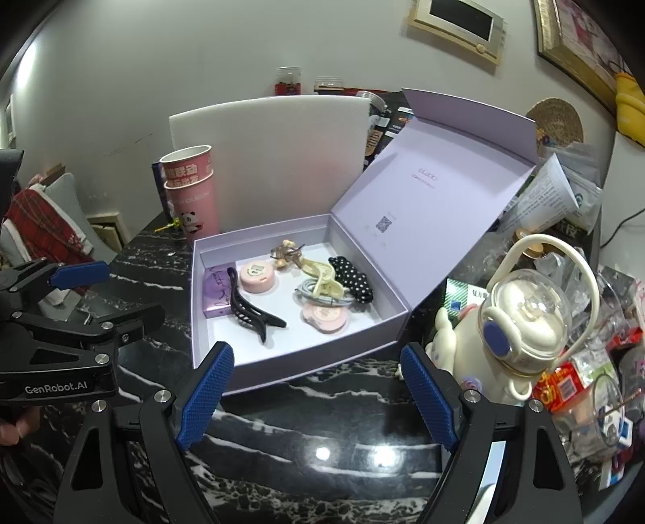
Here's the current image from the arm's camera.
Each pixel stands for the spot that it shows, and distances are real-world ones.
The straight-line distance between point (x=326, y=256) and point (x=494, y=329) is 299 millimeters.
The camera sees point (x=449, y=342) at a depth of 177 millimeters.
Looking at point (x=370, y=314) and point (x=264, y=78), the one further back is point (x=264, y=78).
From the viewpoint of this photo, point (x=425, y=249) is 253 millimeters away.
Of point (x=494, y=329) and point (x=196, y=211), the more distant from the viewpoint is point (x=196, y=211).
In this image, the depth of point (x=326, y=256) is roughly 403 millimeters.
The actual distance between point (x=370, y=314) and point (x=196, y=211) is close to 310 millimeters.
